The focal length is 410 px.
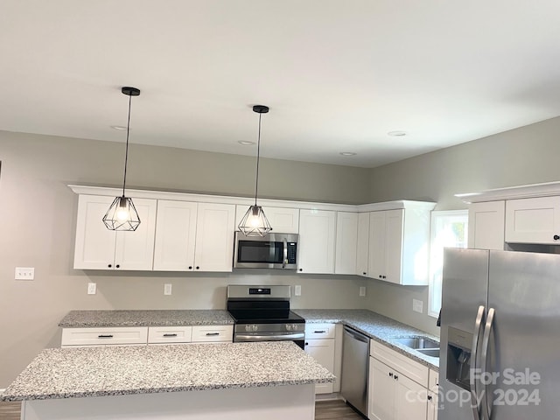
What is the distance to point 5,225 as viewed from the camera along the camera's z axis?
409cm

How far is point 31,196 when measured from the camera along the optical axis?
4148 millimetres

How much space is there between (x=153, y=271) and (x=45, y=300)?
3.54 feet

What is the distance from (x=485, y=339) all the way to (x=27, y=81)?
10.3 feet

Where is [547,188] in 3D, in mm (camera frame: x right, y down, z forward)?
(1465, -118, 2221)

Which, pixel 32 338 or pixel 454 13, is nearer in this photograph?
pixel 454 13

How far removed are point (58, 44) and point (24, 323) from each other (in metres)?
3.17

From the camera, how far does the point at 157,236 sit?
4.17 metres

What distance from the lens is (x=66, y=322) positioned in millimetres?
3689

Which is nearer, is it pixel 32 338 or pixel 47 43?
pixel 47 43

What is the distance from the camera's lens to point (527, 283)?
201 centimetres

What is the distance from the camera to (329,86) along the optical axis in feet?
8.14

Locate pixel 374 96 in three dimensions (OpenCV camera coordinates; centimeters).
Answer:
(61, -73, 262)

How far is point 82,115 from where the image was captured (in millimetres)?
3369

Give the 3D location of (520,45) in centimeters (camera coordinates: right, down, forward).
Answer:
(110, -75, 185)

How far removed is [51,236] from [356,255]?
3.34 m

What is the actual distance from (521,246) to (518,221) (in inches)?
8.8

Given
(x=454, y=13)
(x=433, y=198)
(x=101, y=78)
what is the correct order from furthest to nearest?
(x=433, y=198), (x=101, y=78), (x=454, y=13)

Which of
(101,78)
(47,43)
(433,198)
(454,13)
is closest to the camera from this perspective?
(454,13)

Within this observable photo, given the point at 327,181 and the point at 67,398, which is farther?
the point at 327,181

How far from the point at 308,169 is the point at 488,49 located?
127 inches

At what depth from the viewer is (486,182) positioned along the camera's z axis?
3.37m

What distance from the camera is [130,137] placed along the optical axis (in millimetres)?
4184
